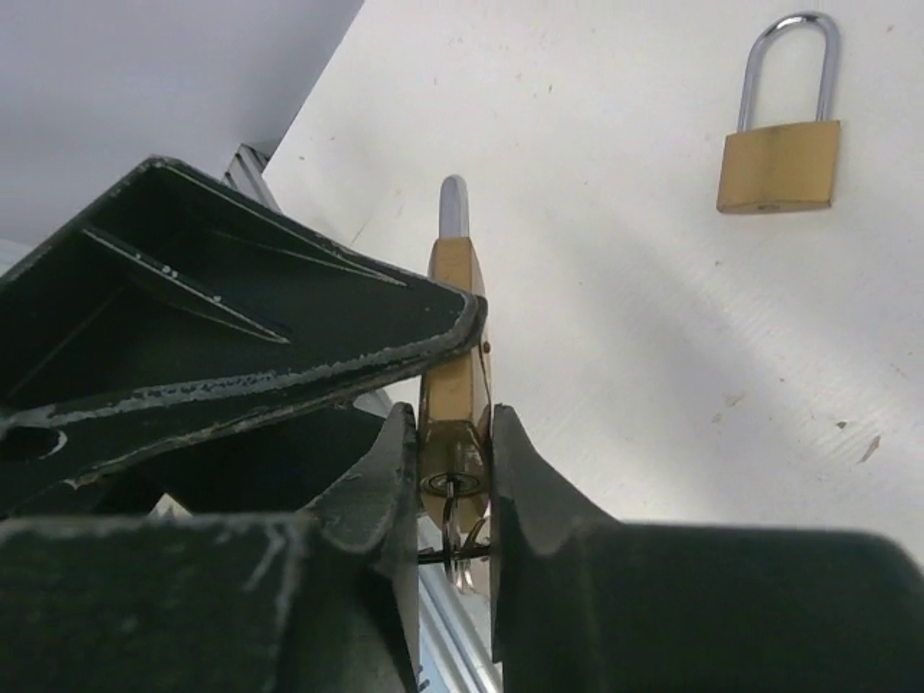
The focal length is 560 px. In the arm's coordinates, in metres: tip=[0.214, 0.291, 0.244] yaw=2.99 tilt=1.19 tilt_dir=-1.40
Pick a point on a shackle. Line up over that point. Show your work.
Shackle: pixel (826, 25)
Going straight down, the gripper lands at: (458, 416)
Error right in the image ≈ 0.085 m
Error up in the image ≈ 0.227 m
Image right, in the arm's axes = (cos(yaw), sin(yaw)) = (cos(2.99), sin(2.99)) = (-0.989, 0.151)
Image up, in the arm's axes = (-sin(yaw), cos(yaw)) = (-0.151, -0.989)
Move = error right × image right + error up × image up = 0.085 × (-0.989, 0.151) + 0.227 × (-0.151, -0.989) = (-0.118, -0.212) m
New position = tip + move = (0.214, 0.291) + (-0.118, -0.212) = (0.096, 0.079) m
Distance to move = √((-0.118)² + (-0.212)²) = 0.243 m
Lined up before moving (within 0.02 m)? 0.243 ≥ 0.02, so no
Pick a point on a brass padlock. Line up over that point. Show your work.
Brass padlock: pixel (777, 166)
Going straight down, the gripper lands at: (458, 416)
Error right in the image ≈ 0.054 m
Error up in the image ≈ 0.147 m
Image right, in the arm's axes = (cos(yaw), sin(yaw)) = (cos(2.99), sin(2.99)) = (-0.989, 0.151)
Image up, in the arm's axes = (-sin(yaw), cos(yaw)) = (-0.151, -0.989)
Move = error right × image right + error up × image up = 0.054 × (-0.989, 0.151) + 0.147 × (-0.151, -0.989) = (-0.076, -0.137) m
New position = tip + move = (0.214, 0.291) + (-0.076, -0.137) = (0.138, 0.154) m
Distance to move = √((-0.076)² + (-0.137)²) = 0.157 m
Lined up before moving (within 0.02 m)? 0.157 ≥ 0.02, so no
